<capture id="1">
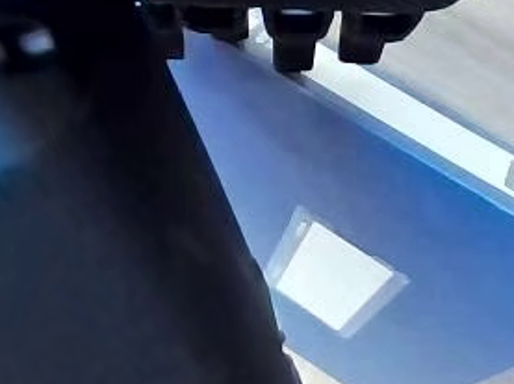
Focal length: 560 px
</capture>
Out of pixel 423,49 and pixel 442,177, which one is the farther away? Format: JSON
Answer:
{"value": "pixel 423,49"}
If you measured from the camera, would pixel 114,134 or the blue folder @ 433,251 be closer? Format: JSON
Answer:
{"value": "pixel 114,134"}
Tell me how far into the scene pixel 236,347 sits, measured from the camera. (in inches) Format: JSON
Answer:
{"value_in": 2.7}
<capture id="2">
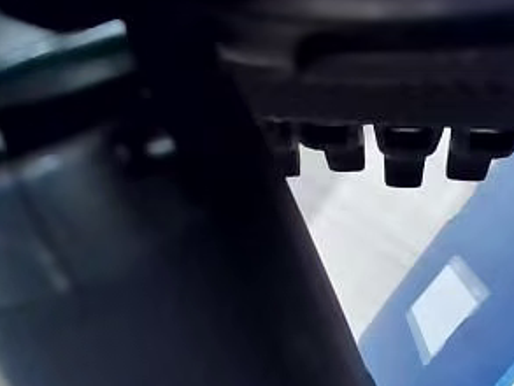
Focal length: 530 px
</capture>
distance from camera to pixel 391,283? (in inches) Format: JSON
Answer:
{"value_in": 17.7}
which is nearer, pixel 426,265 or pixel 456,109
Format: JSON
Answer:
{"value": "pixel 456,109"}
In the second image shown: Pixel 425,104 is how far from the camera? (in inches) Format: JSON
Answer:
{"value_in": 2.7}
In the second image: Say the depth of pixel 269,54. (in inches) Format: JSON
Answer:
{"value_in": 2.2}
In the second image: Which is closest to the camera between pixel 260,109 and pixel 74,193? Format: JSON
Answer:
{"value": "pixel 74,193"}
